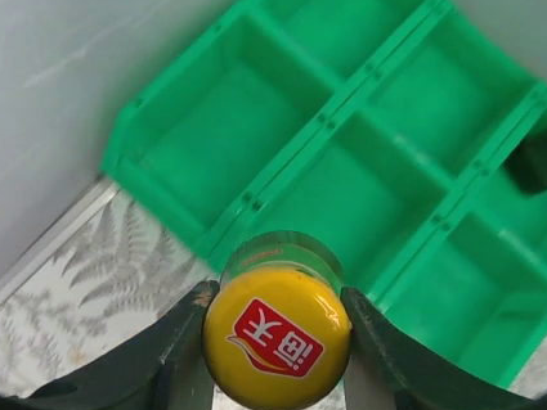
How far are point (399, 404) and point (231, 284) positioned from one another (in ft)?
0.182

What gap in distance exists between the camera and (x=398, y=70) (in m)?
0.460

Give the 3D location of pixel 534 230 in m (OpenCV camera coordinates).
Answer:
(0.258, 0.025, 0.491)

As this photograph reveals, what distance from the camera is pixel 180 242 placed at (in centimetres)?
45.2

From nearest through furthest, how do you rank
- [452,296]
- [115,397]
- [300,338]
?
[115,397], [300,338], [452,296]

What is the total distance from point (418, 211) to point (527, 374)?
0.190 metres

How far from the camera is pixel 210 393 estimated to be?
0.404 feet

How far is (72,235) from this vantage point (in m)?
0.444

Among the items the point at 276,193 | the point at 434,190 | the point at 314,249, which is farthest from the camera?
the point at 434,190

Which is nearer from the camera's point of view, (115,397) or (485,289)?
(115,397)

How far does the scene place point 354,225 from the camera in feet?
1.526

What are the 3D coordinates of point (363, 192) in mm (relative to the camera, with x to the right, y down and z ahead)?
(84, -12, 474)

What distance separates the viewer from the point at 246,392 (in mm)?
109

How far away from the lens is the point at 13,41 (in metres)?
0.287

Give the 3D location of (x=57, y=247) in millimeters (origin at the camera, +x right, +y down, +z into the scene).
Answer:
(-188, 37, 440)

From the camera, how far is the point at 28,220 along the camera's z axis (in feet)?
1.422

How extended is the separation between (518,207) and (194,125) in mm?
325

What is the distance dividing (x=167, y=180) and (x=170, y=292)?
10.0 centimetres

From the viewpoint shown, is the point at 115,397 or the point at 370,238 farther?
the point at 370,238

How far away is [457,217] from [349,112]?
0.393ft

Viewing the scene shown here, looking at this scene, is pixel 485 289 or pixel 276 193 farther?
pixel 485 289

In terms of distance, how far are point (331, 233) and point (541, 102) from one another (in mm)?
217

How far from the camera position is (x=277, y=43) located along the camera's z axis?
0.417 metres
